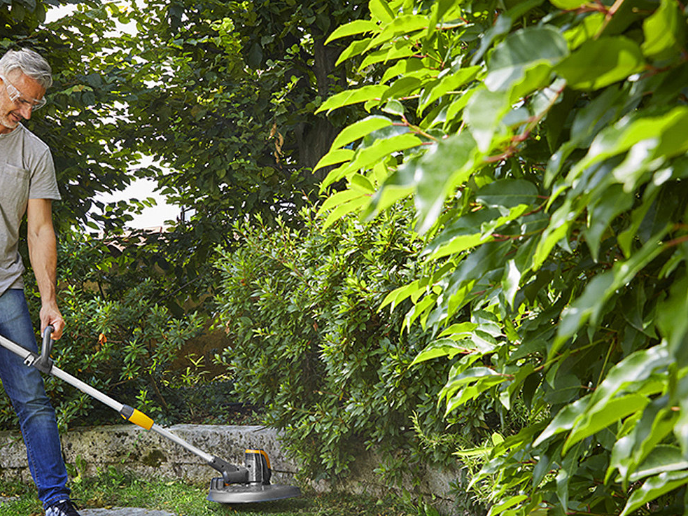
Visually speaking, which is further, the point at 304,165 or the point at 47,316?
the point at 304,165

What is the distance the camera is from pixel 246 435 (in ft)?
12.9

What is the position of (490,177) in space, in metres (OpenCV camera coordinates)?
(0.23, -0.13, 1.12)

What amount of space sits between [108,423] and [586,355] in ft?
13.1

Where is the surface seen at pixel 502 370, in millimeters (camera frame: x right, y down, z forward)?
(265, 190, 1201)

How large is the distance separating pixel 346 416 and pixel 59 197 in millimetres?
1873

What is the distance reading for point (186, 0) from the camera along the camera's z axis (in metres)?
4.93

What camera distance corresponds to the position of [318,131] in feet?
16.3

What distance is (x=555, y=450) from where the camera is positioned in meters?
1.14

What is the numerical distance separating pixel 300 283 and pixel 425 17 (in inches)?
90.1

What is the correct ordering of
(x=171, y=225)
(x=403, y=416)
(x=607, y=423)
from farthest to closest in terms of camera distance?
(x=171, y=225)
(x=403, y=416)
(x=607, y=423)

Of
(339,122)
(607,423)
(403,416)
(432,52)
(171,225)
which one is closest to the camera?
(607,423)

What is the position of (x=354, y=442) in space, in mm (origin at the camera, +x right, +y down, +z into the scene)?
(47, 875, 3330)

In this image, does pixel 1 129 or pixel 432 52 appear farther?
pixel 1 129

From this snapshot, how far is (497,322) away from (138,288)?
13.0 ft

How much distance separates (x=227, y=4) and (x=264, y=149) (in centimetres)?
104

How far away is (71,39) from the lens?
16.2ft

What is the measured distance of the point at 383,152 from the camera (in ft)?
3.13

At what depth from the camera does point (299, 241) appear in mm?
3589

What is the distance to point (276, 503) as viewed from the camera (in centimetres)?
355

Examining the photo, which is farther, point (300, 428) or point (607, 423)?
point (300, 428)

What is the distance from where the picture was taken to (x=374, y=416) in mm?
3120

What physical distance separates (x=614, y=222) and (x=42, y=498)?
122 inches
